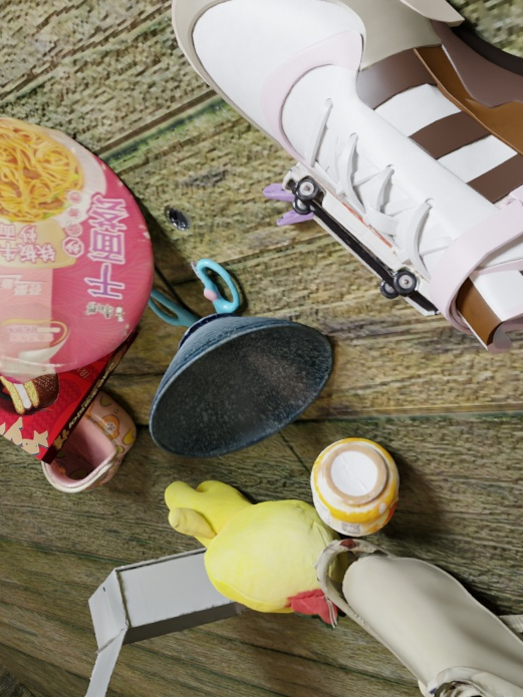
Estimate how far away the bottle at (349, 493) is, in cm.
69.0
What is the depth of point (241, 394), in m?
0.61
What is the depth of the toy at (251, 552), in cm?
80.9
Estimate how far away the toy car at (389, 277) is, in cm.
50.1
